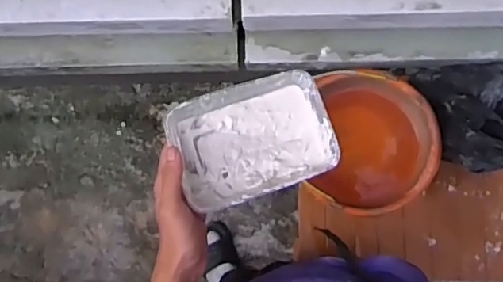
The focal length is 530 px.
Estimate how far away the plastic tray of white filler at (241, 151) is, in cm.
55.9
